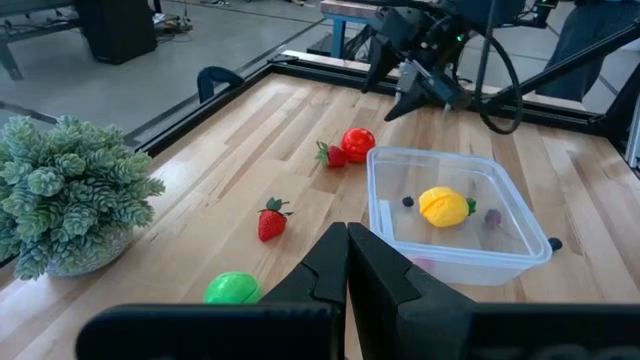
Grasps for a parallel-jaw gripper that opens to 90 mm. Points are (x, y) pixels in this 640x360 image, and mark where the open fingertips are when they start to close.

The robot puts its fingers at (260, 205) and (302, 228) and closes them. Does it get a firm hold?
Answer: Yes

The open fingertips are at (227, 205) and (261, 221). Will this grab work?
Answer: No

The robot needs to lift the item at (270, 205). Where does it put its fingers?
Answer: [[250, 224], [294, 222]]

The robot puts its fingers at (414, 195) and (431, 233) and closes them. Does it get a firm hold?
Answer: No

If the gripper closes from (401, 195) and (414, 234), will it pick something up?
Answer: No

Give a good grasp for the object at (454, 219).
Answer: [[418, 194], [463, 232]]

